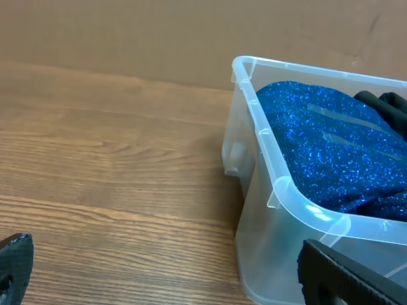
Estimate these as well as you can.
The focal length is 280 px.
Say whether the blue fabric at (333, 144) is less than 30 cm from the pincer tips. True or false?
true
